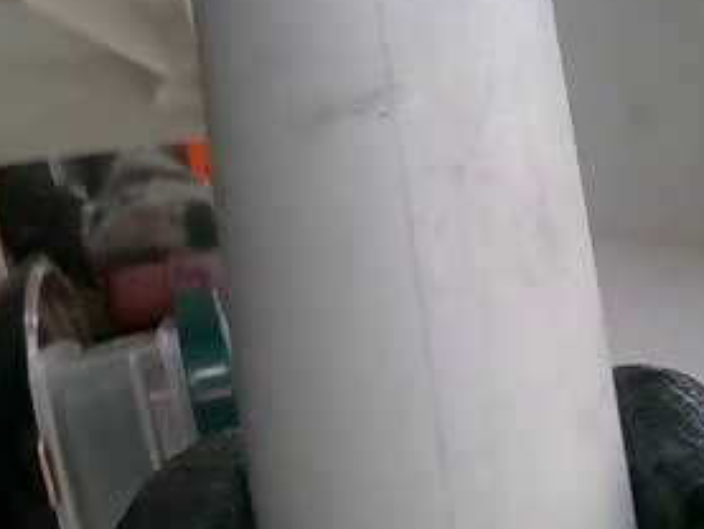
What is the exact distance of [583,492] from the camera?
0.068 metres

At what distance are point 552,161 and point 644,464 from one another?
2.3 cm

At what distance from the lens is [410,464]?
0.218 ft

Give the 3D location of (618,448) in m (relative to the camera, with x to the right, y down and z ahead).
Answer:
(0.019, 0.013, 0.072)

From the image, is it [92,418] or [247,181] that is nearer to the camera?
[247,181]

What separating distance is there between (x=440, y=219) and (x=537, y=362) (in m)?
0.011

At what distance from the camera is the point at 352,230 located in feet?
0.230

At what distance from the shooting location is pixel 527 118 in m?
0.073

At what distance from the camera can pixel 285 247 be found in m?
0.072

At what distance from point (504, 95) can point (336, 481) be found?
1.14 inches

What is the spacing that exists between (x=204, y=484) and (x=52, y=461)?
94.8 centimetres

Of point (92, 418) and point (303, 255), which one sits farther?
point (92, 418)

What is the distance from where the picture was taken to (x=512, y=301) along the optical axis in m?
0.069

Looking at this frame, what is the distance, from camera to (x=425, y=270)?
0.069 metres

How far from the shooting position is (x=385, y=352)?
0.224ft

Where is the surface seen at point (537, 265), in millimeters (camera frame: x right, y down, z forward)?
(13, 0, 71)

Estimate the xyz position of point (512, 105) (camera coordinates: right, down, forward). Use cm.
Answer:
(1.1, -1.1, 7.2)

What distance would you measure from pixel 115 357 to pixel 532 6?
96.6 centimetres

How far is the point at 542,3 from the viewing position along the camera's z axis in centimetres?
7.8
